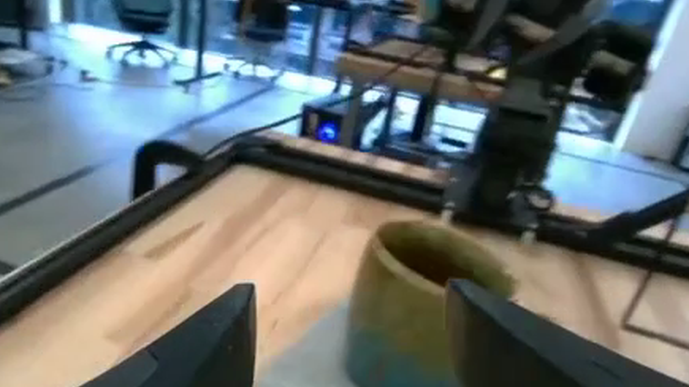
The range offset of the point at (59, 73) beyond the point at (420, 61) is 1.49 metres.
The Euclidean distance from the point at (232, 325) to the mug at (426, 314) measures 0.24 metres.
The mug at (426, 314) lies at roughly 0.31 metres from the camera.
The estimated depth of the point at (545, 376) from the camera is 0.07 metres.
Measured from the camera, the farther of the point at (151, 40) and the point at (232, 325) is the point at (151, 40).
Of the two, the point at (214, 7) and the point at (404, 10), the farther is the point at (214, 7).
